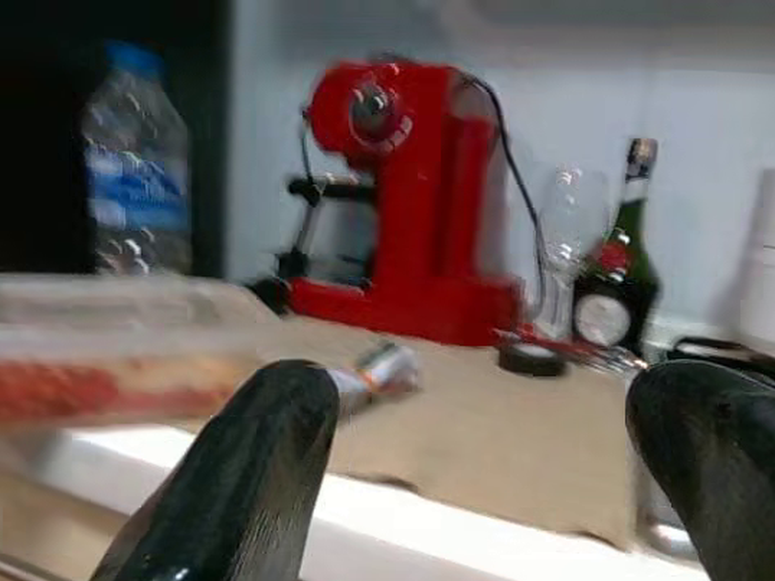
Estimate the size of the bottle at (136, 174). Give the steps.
Real span ~ 15.2 cm
Edge pixels: (133, 46), (139, 272)
Span in the image = sqrt((139 - 133)**2 + (272 - 46)**2) = 226 px
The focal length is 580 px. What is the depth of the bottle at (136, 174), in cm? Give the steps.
Distance = focal length * real span / span in the image = 580 * 15.2 / 226 = 39.0 cm
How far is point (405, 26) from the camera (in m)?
0.810
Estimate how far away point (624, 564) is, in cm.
24.4
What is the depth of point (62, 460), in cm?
30.4
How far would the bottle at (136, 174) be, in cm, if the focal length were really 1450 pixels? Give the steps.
Distance = focal length * real span / span in the image = 1450 * 15.2 / 226 = 97.5 cm
